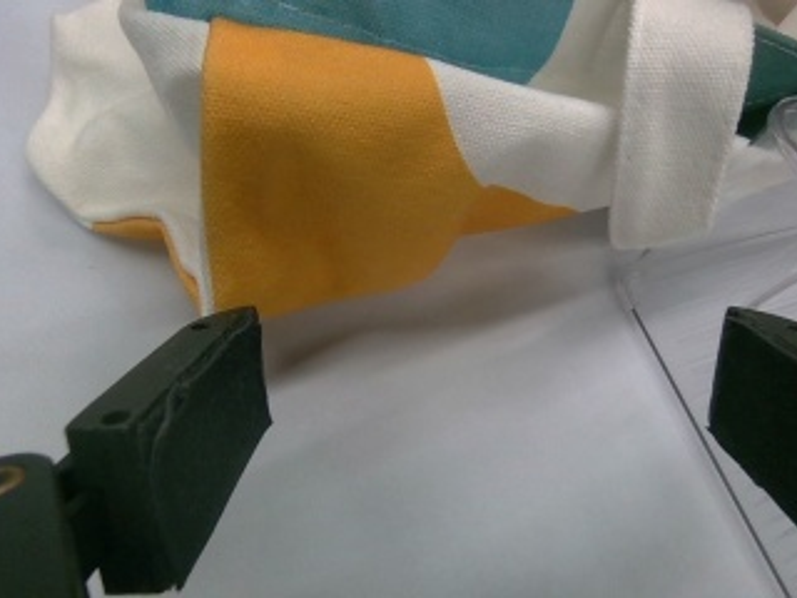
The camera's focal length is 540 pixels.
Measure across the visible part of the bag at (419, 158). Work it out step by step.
Physical span ≈ 21.1 cm
Opposite edges: (31, 158), (765, 158)
Span in pixels = 765 − 31 = 734 px
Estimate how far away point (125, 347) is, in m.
0.144
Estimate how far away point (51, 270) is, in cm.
14.9
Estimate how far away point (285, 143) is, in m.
0.097
